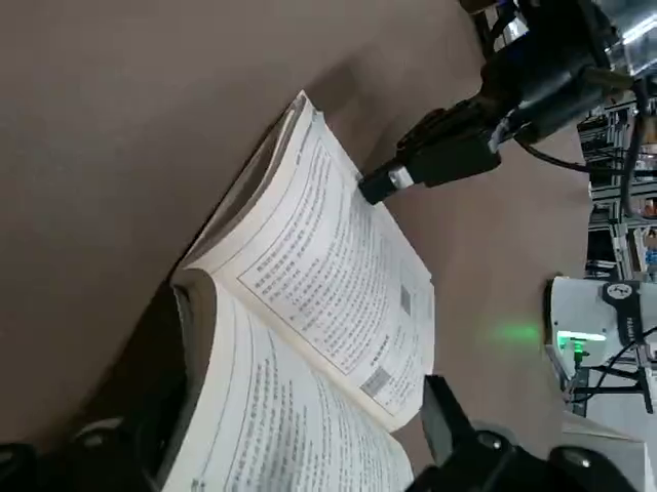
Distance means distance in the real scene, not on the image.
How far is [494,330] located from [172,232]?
48.4cm

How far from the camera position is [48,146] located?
174 millimetres

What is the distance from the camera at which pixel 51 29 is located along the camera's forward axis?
0.179 meters

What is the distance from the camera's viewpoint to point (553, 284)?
79.2 cm

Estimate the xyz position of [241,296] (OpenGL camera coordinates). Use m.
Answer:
(-0.048, -0.025, -0.218)

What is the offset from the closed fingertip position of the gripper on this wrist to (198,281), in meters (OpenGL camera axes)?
(-0.054, 0.036, -0.033)

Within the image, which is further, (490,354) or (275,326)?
(490,354)

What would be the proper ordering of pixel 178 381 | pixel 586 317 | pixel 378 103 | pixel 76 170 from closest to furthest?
pixel 178 381 → pixel 76 170 → pixel 378 103 → pixel 586 317

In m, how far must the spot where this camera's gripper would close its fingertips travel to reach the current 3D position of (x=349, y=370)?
0.123

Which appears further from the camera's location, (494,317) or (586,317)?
(586,317)

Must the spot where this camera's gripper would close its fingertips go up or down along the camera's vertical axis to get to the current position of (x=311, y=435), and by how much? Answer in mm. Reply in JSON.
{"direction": "down", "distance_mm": 32}

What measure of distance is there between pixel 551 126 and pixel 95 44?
0.289m

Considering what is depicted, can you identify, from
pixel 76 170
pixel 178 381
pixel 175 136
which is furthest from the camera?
pixel 175 136

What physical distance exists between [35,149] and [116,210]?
1.60 inches

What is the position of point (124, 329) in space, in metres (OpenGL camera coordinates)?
(-0.100, -0.038, -0.192)

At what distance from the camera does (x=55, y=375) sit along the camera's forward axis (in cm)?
17.0

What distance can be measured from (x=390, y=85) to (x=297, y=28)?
0.424 feet

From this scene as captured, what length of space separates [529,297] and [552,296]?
0.117 m

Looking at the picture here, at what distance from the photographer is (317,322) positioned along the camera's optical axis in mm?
253

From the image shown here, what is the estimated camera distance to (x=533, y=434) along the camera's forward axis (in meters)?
0.662

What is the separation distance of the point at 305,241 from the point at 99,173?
115 millimetres

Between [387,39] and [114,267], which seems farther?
[387,39]

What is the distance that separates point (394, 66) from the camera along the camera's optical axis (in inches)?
16.00

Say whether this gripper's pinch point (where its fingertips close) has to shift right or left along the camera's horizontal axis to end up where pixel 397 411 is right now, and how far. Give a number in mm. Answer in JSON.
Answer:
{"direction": "right", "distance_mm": 62}

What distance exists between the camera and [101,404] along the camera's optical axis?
0.596 feet

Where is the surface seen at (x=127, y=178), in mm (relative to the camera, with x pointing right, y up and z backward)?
(-102, 37, -199)

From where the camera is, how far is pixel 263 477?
14.5cm
